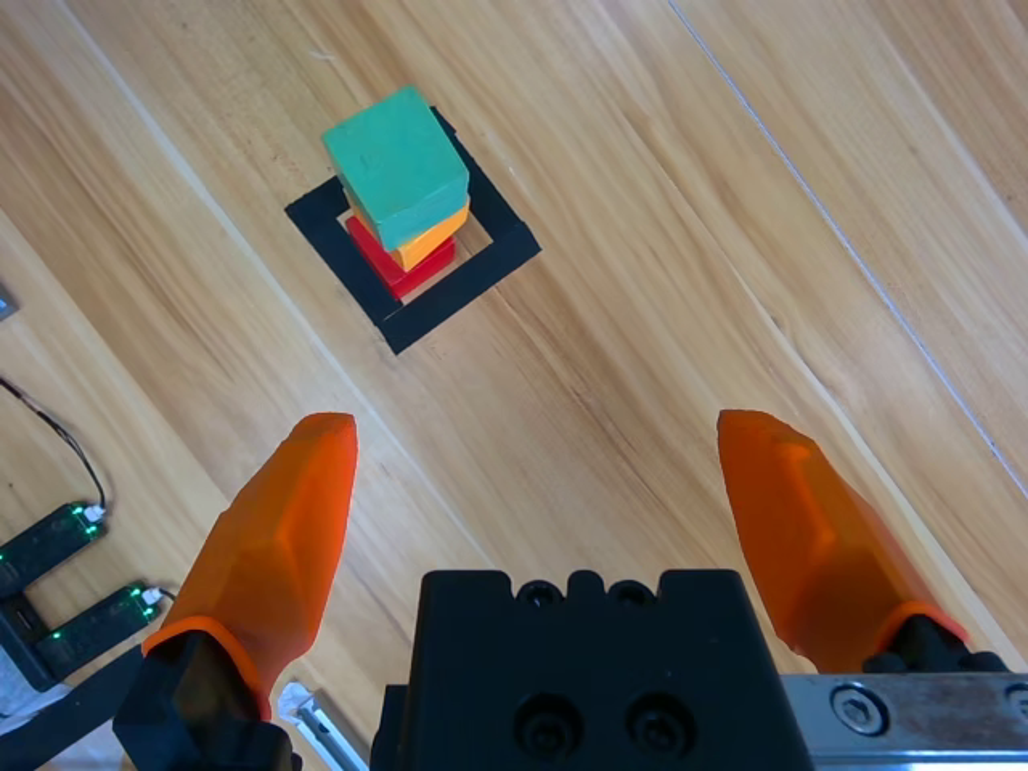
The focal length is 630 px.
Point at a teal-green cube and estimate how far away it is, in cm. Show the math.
Pixel: (402, 169)
Opposite edges: (365, 110), (433, 225)
Span in pixels = √((433 - 365)² + (225 - 110)²) = 134 px
Actual span ≈ 5.0 cm
Distance from the camera = focal length × actual span / span in pixels = 630 × 5.0 / 134 = 23.5 cm
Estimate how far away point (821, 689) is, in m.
0.077
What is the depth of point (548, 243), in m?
0.361
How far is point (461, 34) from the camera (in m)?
0.359
